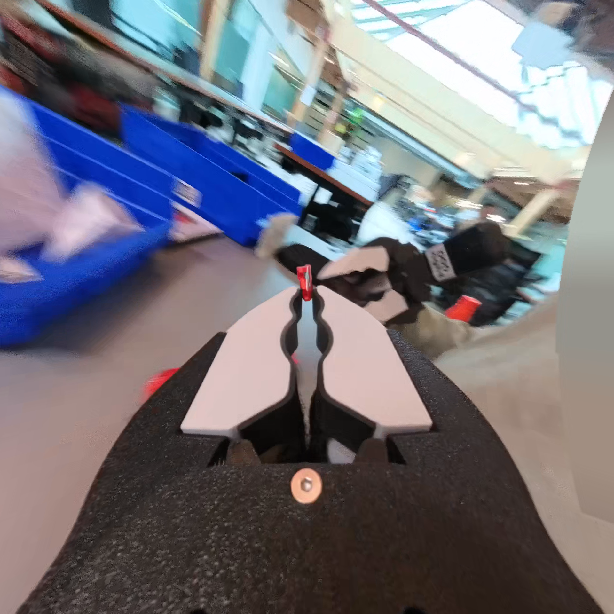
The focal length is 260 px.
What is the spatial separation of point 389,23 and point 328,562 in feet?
21.600

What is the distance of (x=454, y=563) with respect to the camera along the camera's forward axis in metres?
0.040

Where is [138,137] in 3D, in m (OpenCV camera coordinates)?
(-0.289, -0.290, 0.442)

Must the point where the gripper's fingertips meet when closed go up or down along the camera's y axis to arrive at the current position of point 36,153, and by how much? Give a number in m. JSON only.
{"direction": "up", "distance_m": 0.140}

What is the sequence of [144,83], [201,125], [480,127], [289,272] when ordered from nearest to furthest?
1. [289,272]
2. [144,83]
3. [201,125]
4. [480,127]

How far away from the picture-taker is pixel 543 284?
2.694 metres

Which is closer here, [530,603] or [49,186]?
[530,603]

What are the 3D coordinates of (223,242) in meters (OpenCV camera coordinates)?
(-0.147, -0.112, 0.450)

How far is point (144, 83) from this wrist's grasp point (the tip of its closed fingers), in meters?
0.746

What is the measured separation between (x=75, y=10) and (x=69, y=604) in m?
3.429

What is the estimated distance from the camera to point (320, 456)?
20.8cm

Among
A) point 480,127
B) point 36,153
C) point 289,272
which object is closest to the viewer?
point 36,153

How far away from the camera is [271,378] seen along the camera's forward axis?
0.078 meters

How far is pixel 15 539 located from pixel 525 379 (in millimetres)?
347

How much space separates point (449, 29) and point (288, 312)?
6.106 meters

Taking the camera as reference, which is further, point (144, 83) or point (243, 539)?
point (144, 83)

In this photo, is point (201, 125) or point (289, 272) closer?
point (289, 272)

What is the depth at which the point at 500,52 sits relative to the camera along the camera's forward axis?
3.797m

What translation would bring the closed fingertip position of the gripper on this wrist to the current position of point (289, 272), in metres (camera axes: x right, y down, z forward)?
(-0.033, -0.056, 0.339)

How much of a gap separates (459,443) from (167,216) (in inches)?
13.86

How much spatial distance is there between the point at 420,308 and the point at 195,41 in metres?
5.751

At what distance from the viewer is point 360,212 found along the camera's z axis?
1.901 m

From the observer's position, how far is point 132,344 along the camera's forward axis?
227 mm

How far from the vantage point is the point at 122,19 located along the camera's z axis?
3.765 meters

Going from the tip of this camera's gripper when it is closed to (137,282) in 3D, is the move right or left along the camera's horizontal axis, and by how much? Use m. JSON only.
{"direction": "left", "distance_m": 0.187}

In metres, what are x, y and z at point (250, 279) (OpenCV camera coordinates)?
(-0.088, -0.043, 0.402)

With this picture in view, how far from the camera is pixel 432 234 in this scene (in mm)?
4934
